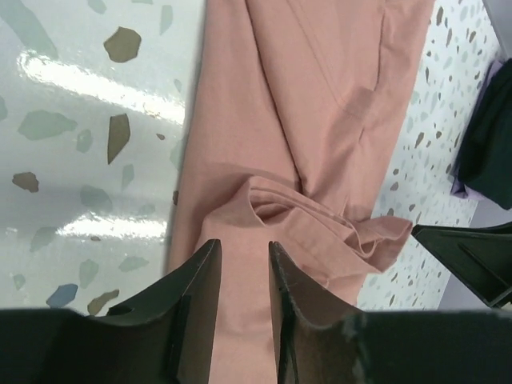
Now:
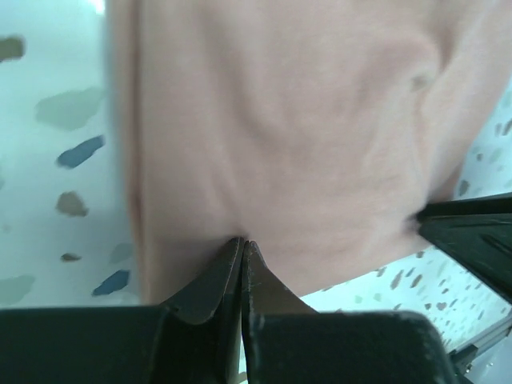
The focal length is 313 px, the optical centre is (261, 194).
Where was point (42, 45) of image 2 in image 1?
[126, 290]
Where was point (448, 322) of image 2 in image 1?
out of view
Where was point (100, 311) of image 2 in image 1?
on the gripper
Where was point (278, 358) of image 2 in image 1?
on the gripper
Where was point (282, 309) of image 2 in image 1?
on the gripper
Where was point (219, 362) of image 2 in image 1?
on the gripper
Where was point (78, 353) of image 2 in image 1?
on the gripper
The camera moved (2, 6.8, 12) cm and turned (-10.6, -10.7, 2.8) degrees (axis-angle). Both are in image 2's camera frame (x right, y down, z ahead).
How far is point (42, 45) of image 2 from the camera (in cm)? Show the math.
In image 1: (126, 290)
Lens distortion: small
Without the rotation = (126, 290) rotated by (10.6, 10.7, -2.8) degrees = (198, 230)
Disparity in y = 230 - 45 = 185 px
Pixels from centre = 230 - 194 = 36 px
Depth = (focal length · move down - pixels from centre · move ahead) / disparity = (313 · 6.8 - 36 · 12) / 185 = (2128.4 - 432) / 185 = 1696.4 / 185 = 9.2 cm
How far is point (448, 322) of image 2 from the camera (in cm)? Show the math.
In image 1: out of view, so can't triangulate
Estimated depth ≈ 40.9 cm
